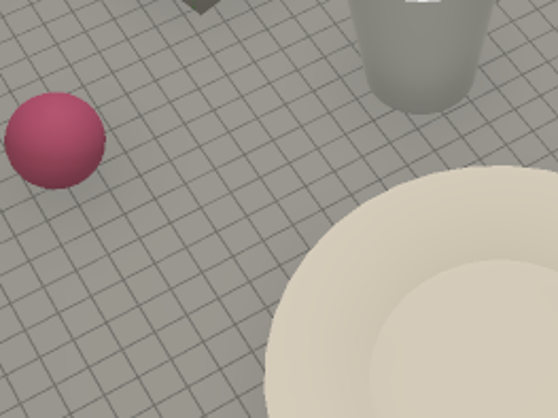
> How far is point (293, 404) located from the ball at (54, 141)?
My estimate is 0.155 m.
> Depth estimate for the ball at (54, 141), please.
Close to 0.636 m.
> How far apart, point to point, are point (489, 346) and point (26, 105)?
~0.225 m
> What's the length of the vector from point (168, 228) to point (510, 181)?
Roughly 0.152 m in a straight line.
> how far point (452, 366) from point (49, 308)
I get 0.173 m.
